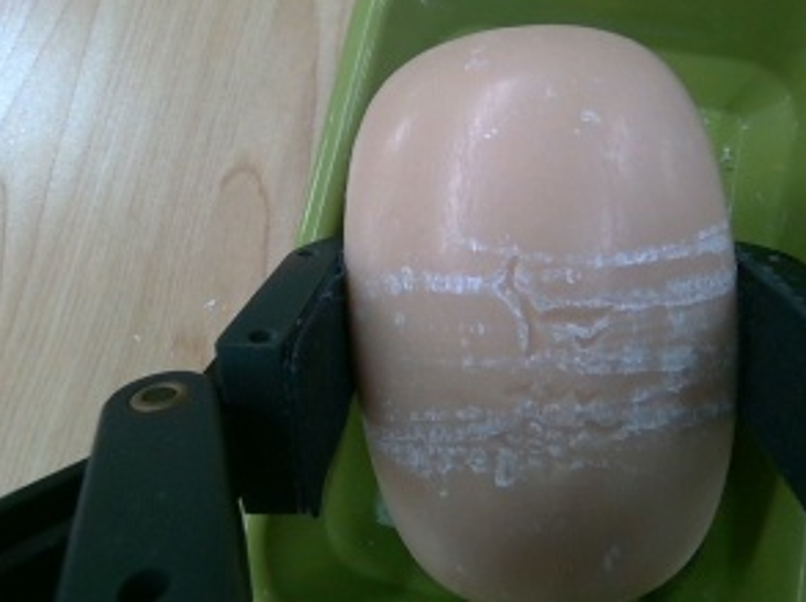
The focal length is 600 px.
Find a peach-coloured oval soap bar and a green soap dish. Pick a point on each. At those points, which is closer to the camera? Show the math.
Peach-coloured oval soap bar: pixel (543, 265), depth ≈ 6.9 cm
Green soap dish: pixel (774, 31), depth ≈ 10.5 cm
Compare the depths: 6.9 < 10.5
Answer: peach-coloured oval soap bar
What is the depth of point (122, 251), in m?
0.14
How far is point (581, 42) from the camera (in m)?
0.08
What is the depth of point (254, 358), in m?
0.07
